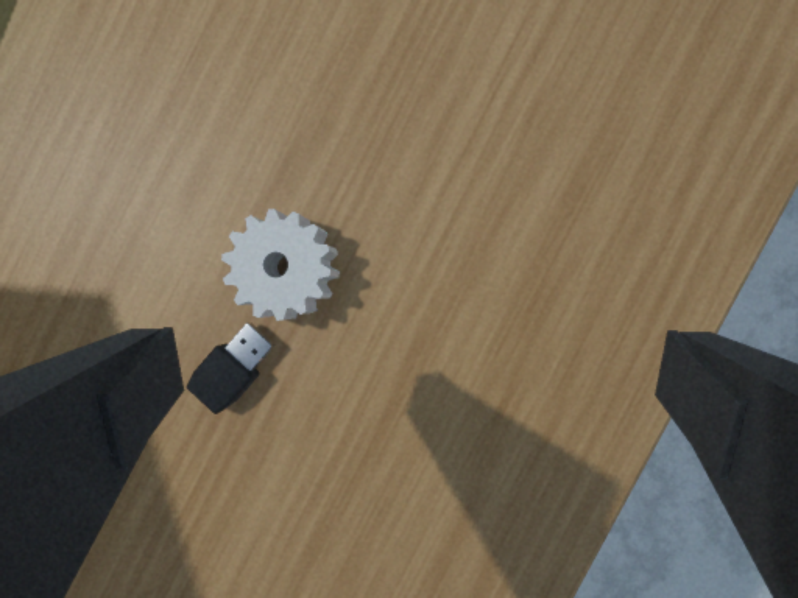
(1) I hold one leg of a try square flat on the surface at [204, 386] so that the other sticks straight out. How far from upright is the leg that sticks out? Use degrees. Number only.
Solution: 5
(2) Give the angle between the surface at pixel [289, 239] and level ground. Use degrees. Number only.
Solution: 0
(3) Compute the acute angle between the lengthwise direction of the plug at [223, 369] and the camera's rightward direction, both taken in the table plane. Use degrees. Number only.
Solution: 48
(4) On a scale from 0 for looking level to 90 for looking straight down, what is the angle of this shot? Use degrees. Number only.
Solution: 86
